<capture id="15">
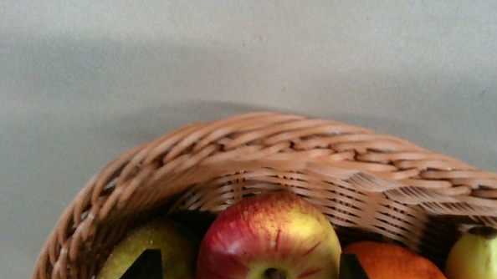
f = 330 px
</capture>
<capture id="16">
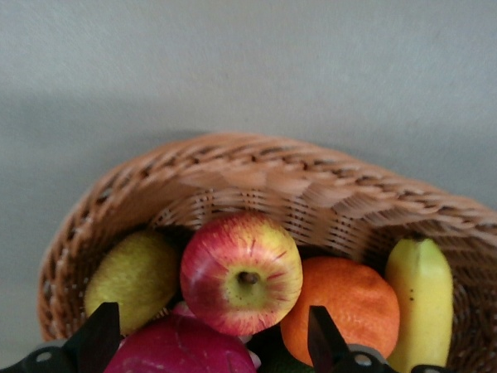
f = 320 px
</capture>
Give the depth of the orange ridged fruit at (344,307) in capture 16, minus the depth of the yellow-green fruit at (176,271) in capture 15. 2.8 cm
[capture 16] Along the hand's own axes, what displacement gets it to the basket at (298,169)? 4.2 cm to the right / 7.9 cm up / 0.3 cm forward
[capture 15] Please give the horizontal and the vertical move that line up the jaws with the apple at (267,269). 0.9 cm to the right / 0.9 cm up
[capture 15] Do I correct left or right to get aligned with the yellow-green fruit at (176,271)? left
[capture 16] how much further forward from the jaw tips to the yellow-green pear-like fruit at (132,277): 1.7 cm
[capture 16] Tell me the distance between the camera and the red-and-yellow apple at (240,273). 17.2 cm
